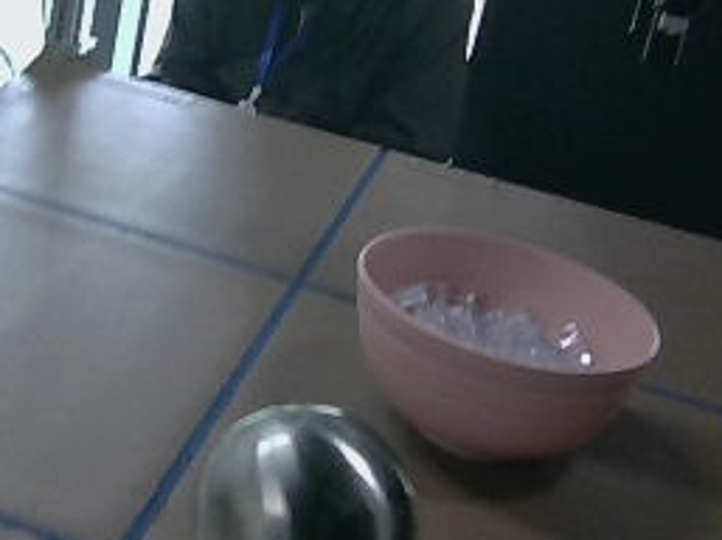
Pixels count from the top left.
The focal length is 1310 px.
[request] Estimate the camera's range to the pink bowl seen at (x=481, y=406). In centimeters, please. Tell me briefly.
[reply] In this image, the depth of the pink bowl seen at (x=481, y=406) is roughly 77.0 cm.
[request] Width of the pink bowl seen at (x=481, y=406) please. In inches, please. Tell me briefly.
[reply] To fit around the pink bowl seen at (x=481, y=406), the fingers should spread 6.7 in.
